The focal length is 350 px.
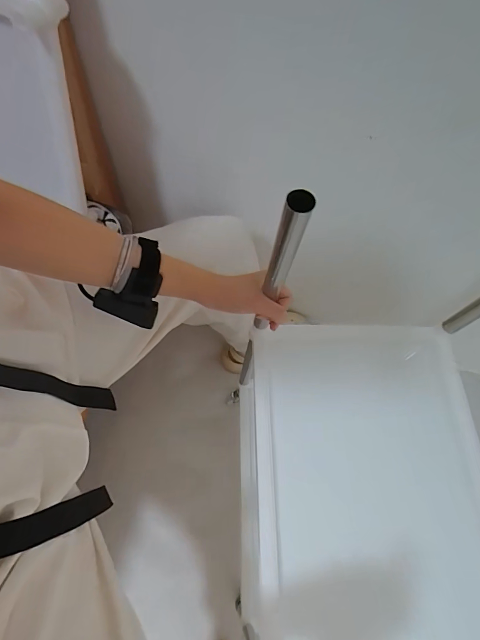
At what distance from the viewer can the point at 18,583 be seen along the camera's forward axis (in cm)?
32.5

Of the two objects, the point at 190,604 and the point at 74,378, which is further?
the point at 190,604

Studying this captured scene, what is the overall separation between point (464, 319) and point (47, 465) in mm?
538

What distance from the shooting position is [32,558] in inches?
13.29

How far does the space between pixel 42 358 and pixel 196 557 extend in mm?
637

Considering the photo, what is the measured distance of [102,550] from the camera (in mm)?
406

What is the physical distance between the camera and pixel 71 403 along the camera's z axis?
40.5cm

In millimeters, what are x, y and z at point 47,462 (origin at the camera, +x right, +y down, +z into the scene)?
(-194, 143, 351)

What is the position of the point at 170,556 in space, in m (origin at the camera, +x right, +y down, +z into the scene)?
(-0.152, 0.518, 0.766)

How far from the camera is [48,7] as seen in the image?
35.7 centimetres

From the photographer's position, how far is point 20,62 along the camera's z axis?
0.39 m

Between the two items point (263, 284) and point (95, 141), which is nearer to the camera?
point (263, 284)

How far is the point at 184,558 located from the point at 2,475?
60.2cm

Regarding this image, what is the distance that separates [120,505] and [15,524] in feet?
1.67

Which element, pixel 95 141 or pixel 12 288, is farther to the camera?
pixel 95 141

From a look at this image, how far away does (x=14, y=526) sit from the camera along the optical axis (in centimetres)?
32.7

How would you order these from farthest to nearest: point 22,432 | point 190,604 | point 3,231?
point 190,604, point 22,432, point 3,231

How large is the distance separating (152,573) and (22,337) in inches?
25.75

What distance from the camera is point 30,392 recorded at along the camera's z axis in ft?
1.13

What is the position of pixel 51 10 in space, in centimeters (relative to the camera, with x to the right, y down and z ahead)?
(-19.4, -31.7, 35.8)

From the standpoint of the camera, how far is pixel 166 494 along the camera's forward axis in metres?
0.83

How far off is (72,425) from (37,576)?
0.14 metres

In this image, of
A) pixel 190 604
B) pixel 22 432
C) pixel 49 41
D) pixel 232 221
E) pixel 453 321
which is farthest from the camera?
pixel 190 604
